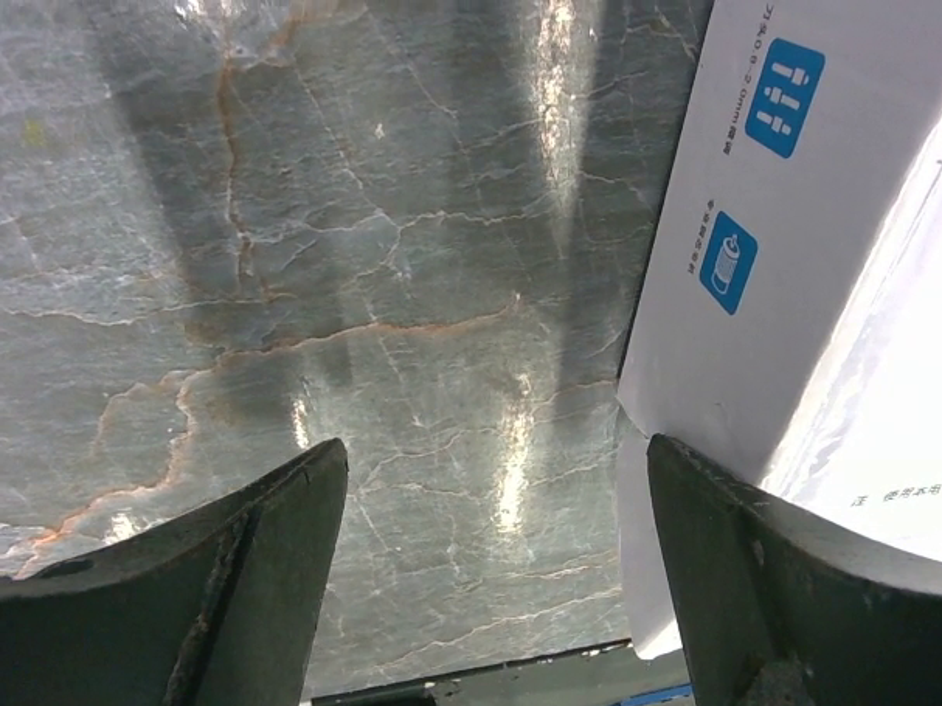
Looking at the image, is the box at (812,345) situated on the gripper's left or right? Reply in plain English.
The box is positioned to the gripper's right.
the depth at the box (cm)? Reply in plain English.
The camera is separated from the box by 10.1 cm.
